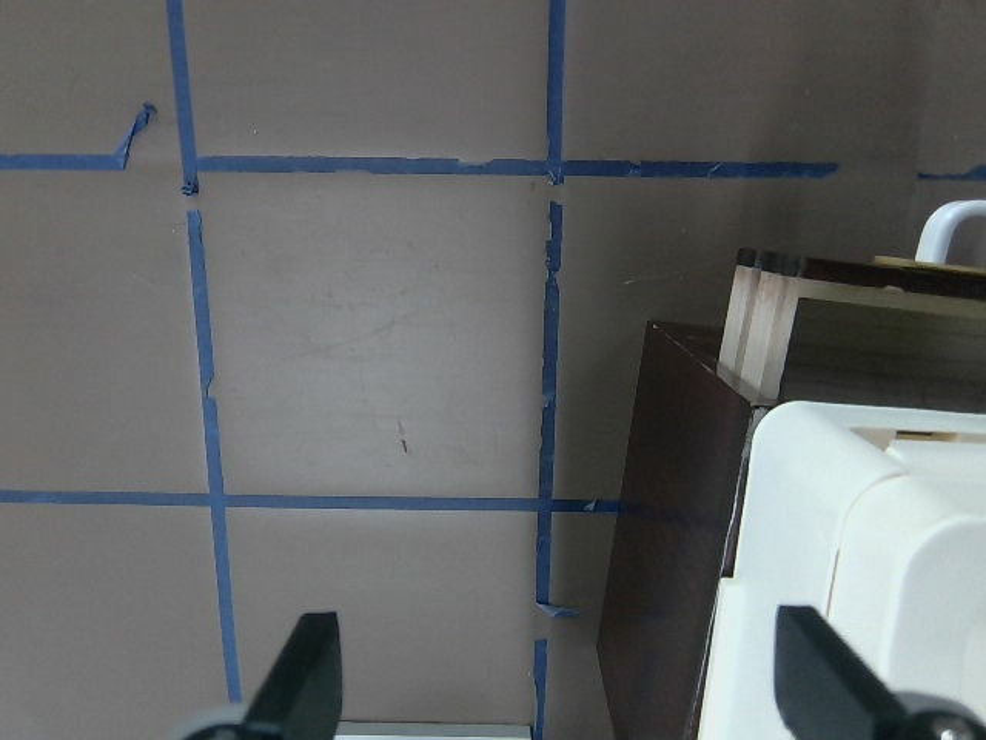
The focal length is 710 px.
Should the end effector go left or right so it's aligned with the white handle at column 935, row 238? Right
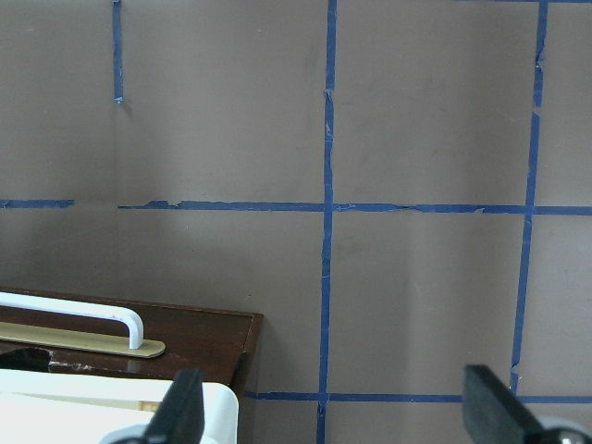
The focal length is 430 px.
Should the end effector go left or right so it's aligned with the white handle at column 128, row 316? Left
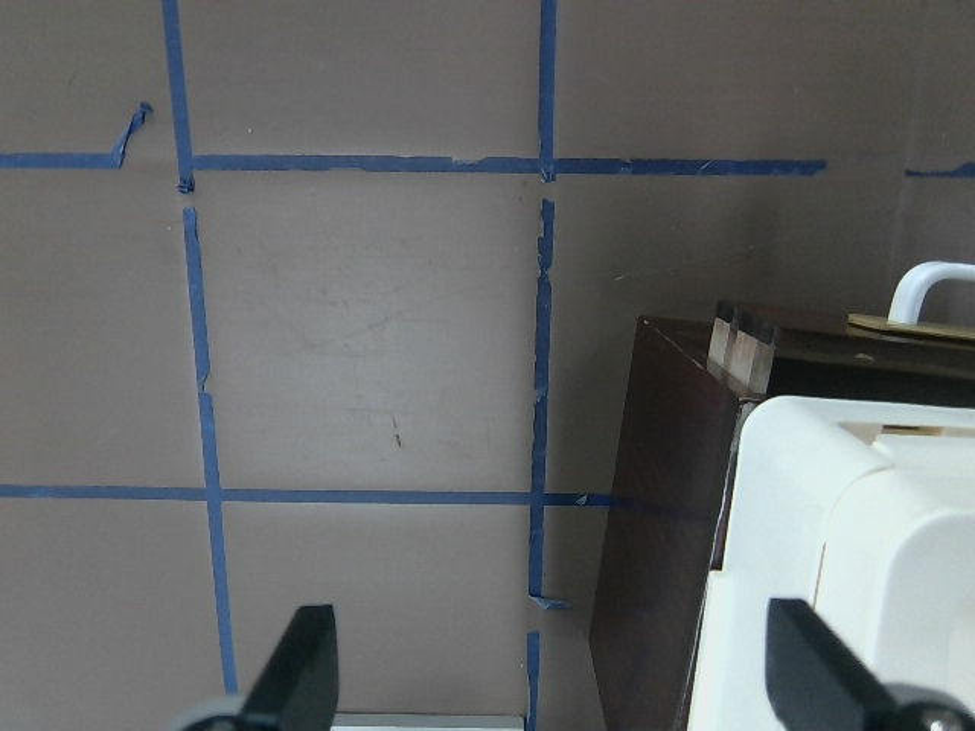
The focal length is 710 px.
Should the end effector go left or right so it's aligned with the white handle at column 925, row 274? Right
